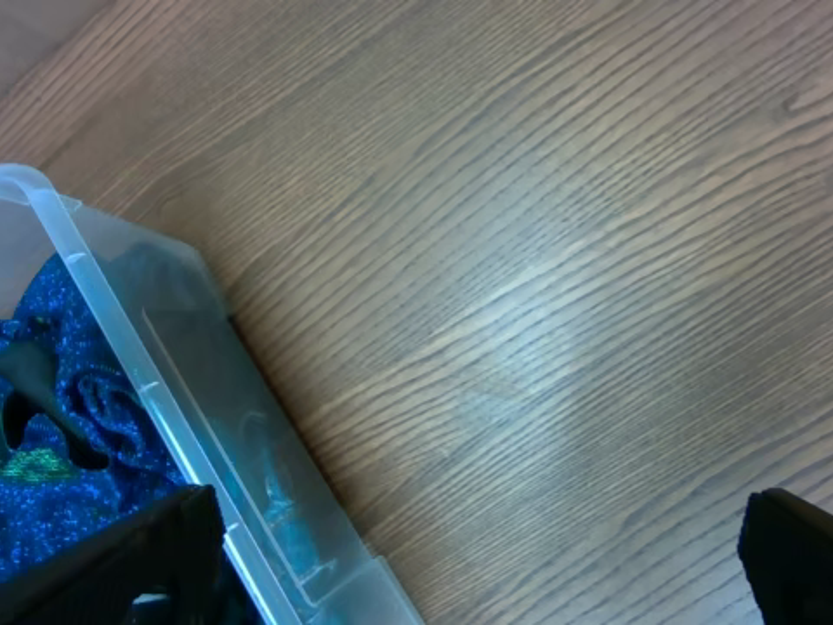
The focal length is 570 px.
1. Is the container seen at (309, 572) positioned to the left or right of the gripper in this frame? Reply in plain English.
Going by the photo, left.
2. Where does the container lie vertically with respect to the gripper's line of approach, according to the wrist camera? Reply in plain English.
The container is 192 millimetres down.
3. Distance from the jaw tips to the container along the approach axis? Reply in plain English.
Looks like 152 millimetres.
